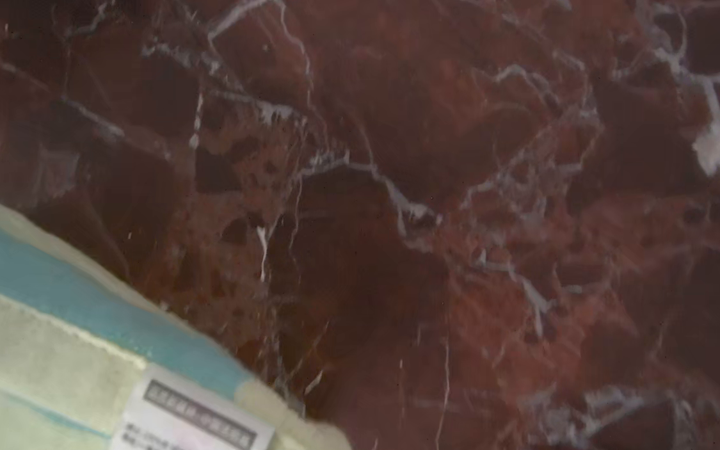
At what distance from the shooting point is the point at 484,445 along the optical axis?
23.7cm

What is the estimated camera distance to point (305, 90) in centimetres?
24.0

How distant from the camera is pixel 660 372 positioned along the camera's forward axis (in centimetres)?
24.1

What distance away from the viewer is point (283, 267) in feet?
0.775

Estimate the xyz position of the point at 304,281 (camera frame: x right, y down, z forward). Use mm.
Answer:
(-32, 30, 236)

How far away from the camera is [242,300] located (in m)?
0.235

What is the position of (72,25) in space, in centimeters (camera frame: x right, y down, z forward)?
(-16.5, -10.6, 23.7)

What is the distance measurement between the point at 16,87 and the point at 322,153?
18.0 centimetres

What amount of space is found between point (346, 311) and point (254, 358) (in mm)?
57

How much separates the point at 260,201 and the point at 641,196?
0.668 feet

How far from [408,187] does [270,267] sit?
0.086m

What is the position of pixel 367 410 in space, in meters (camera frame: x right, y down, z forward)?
(0.003, 0.096, 0.235)

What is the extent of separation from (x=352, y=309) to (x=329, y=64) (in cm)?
12.7

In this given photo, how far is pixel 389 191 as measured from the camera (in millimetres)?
239

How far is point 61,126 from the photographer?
0.770ft

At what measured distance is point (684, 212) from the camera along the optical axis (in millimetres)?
244

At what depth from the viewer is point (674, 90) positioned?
0.246 m

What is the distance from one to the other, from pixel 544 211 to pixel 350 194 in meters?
0.104
